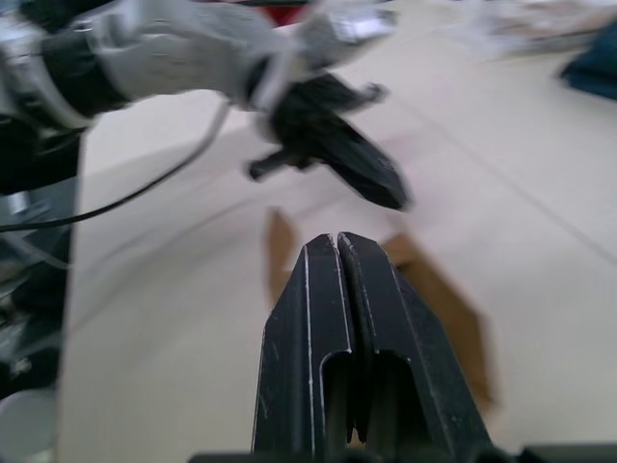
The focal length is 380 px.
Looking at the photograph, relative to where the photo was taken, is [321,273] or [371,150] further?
[371,150]

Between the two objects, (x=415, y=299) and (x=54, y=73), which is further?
(x=54, y=73)

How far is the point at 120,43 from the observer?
0.235 meters

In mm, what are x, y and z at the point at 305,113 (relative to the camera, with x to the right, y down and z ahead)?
(-3, -75, 244)

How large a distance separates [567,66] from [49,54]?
0.493 meters

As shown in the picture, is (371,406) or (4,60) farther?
(4,60)

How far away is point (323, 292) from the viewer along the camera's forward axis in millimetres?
68

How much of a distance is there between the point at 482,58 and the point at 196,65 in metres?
0.418

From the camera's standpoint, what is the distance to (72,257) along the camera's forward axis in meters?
0.327

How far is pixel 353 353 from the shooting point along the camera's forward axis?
0.060m

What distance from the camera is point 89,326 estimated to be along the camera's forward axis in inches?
10.86

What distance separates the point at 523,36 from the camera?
0.497 meters

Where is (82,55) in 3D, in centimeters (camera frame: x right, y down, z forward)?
(-14.5, -11.1, 23.7)

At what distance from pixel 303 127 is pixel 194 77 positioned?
0.272 feet

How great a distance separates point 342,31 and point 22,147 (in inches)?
9.45

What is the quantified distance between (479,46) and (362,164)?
409 mm

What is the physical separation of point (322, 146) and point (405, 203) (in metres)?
0.066

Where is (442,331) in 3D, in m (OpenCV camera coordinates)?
(0.023, 0.017, 0.064)

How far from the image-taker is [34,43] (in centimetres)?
24.0

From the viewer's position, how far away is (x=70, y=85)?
0.245 meters

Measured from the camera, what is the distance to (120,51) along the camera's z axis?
23.6 cm
